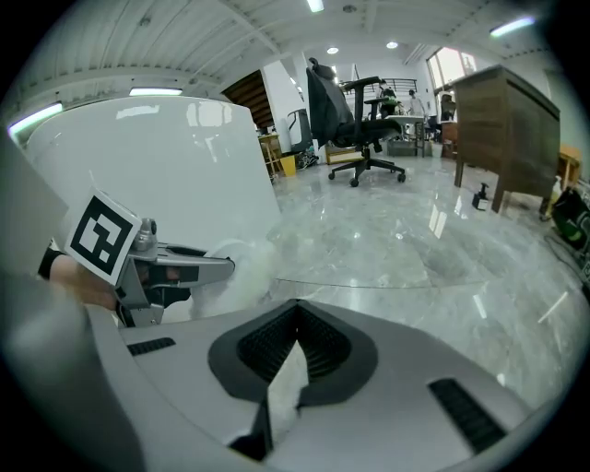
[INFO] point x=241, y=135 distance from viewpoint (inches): 18.1
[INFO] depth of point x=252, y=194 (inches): 21.0
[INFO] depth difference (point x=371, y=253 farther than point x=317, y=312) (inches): 11.9
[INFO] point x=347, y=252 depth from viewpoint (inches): 16.5
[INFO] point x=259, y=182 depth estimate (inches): 22.8
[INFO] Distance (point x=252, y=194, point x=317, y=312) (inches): 20.8
